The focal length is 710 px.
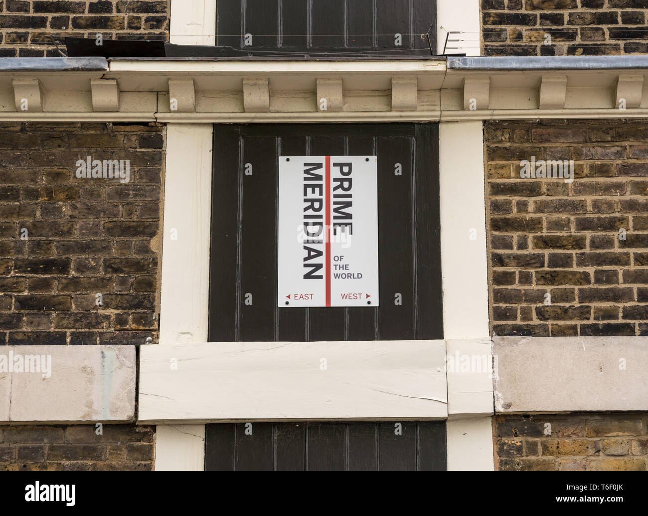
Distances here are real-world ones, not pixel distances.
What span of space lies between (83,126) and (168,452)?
239cm

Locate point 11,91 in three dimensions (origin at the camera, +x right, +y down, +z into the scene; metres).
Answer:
(-2.23, -1.19, 5.06)

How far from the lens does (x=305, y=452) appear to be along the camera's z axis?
4730 mm

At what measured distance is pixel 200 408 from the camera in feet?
15.2

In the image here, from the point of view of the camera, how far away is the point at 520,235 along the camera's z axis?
4.97 meters

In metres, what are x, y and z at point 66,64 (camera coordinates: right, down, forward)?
(-1.74, -1.30, 4.79)

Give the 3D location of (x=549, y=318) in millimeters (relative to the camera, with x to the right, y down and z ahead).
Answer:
(1535, 413, 4844)

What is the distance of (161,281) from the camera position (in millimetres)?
4910

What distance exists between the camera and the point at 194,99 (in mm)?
5047

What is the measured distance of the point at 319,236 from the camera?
16.3 ft

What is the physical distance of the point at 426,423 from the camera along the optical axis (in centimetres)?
475

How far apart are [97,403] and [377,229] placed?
2.21 meters

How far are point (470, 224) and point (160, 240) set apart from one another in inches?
85.7

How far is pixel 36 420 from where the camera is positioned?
462cm

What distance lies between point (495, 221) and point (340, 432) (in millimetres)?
1809

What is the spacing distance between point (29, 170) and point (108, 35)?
1143mm

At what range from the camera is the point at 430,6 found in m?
5.25
